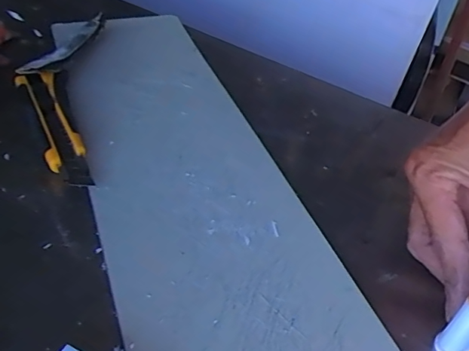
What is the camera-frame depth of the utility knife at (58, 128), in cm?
37.4
